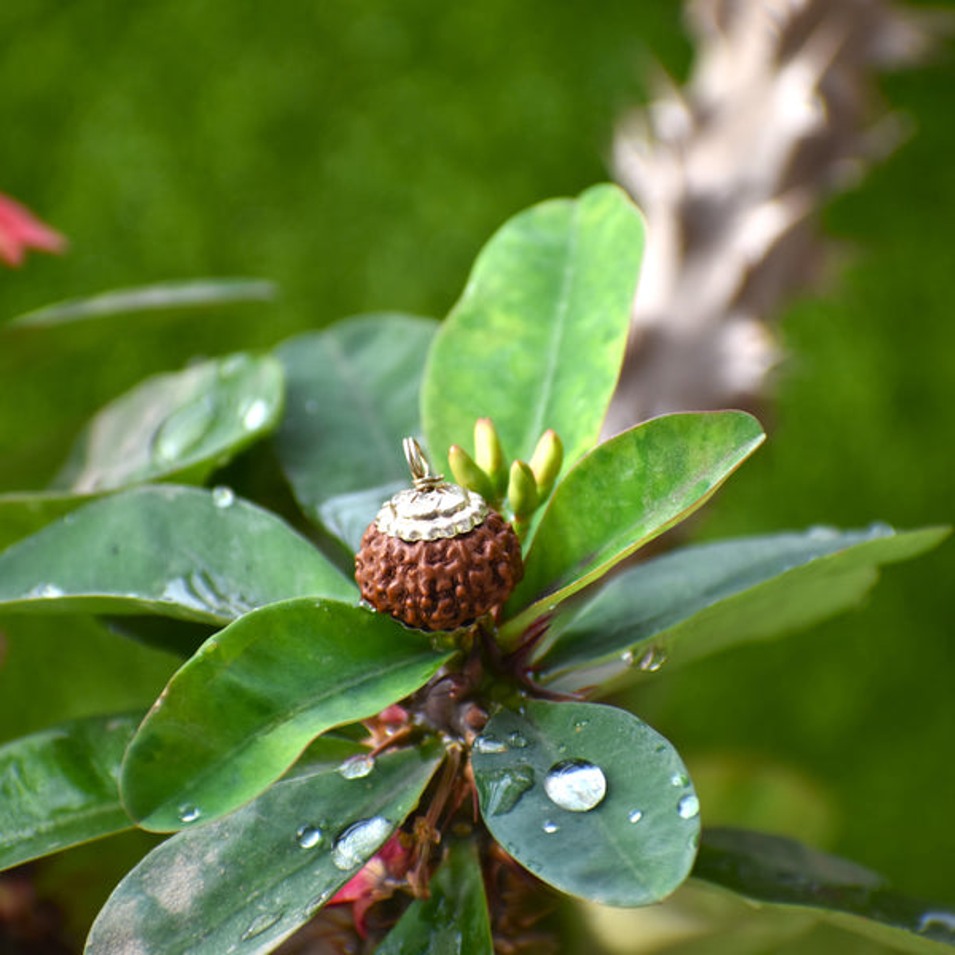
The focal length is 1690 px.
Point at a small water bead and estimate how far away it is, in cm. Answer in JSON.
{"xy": [575, 785], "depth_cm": 18.7}
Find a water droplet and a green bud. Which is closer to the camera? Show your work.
Water droplet: at (183, 430), depth ≈ 24.5 cm
Green bud: at (491, 454), depth ≈ 20.7 cm
Depths: 20.7 < 24.5
Closer to the camera: green bud
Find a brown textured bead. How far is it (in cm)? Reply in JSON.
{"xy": [440, 573], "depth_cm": 19.1}
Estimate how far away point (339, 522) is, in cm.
22.9
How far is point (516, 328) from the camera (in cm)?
23.1
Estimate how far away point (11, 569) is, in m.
0.212
